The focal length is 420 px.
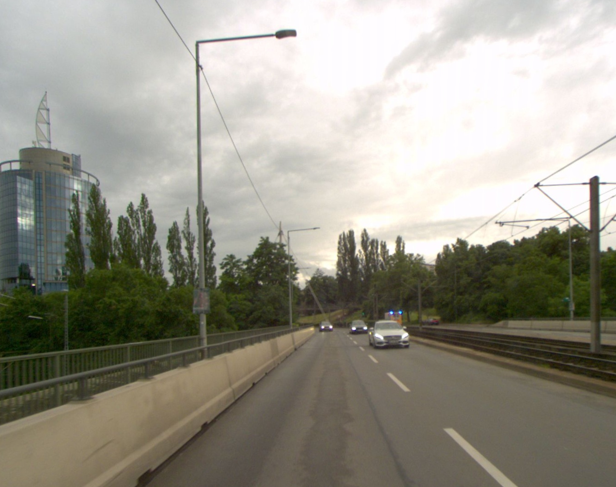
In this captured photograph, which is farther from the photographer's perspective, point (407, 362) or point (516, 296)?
point (516, 296)

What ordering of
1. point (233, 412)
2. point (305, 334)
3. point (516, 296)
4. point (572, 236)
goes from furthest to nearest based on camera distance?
point (572, 236) > point (516, 296) > point (305, 334) > point (233, 412)

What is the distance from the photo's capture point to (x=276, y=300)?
65085mm

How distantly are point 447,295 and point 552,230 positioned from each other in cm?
2041

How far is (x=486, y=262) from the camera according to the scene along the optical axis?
234 ft

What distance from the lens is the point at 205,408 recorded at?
6.22m

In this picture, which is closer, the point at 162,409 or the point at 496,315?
the point at 162,409

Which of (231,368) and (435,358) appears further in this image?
(435,358)

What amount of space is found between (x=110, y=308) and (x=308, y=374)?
160 feet

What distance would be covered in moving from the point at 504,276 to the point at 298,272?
35.5 metres

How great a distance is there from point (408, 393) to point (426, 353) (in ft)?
33.1

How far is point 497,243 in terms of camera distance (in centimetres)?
7394

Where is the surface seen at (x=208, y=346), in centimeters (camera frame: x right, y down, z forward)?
(-330, 346, 1385)

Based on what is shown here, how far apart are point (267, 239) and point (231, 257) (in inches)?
294

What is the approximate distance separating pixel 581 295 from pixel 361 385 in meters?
45.2

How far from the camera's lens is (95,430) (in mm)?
3532

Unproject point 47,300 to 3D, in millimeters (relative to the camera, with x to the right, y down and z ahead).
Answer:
(-33760, 7720, 56514)

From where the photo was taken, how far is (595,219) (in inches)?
572

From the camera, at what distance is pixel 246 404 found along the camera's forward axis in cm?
814

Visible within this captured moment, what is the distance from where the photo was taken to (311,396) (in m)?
8.72

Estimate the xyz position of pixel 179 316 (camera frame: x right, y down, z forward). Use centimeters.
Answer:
(-1523, 882, 5054)

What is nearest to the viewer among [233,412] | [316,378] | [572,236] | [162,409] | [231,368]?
[162,409]

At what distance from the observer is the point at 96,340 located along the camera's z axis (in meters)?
54.5
